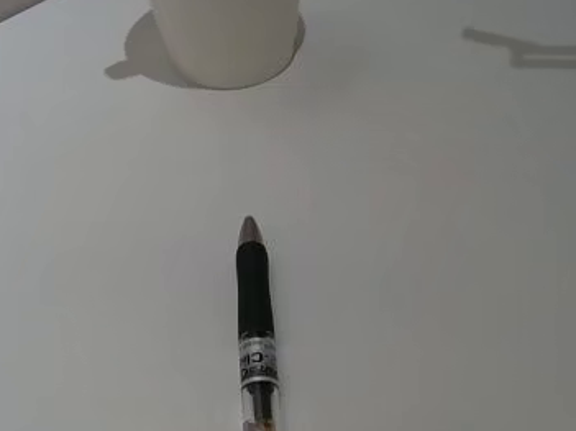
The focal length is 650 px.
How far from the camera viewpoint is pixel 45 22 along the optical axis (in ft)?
1.214

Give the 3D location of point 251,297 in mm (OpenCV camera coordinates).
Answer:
(-13, 29, 226)

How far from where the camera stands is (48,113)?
0.314 meters

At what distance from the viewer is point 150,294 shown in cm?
24.0

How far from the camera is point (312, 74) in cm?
32.6

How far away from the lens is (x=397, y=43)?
0.340m

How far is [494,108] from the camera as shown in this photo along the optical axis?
0.996 ft

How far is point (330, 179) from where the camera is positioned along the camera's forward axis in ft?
0.908

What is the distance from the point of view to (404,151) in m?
0.287

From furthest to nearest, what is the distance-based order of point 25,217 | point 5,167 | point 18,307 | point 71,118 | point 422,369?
point 71,118 > point 5,167 > point 25,217 > point 18,307 > point 422,369

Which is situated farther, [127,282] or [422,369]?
[127,282]

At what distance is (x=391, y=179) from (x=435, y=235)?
3.4cm

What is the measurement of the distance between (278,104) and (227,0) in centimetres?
5.4

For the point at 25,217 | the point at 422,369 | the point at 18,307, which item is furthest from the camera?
the point at 25,217

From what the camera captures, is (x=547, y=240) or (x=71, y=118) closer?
(x=547, y=240)

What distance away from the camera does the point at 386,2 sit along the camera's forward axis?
36.7cm

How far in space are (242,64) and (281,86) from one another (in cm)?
2.3

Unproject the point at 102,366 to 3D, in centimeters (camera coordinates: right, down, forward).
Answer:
(-6.5, 5.3, 22.1)

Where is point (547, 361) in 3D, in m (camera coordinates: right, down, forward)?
(0.087, 0.049, 0.216)

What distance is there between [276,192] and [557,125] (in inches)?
5.13

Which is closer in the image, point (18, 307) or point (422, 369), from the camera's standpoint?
point (422, 369)

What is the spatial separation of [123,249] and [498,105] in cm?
18.2

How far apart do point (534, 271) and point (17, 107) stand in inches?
9.83
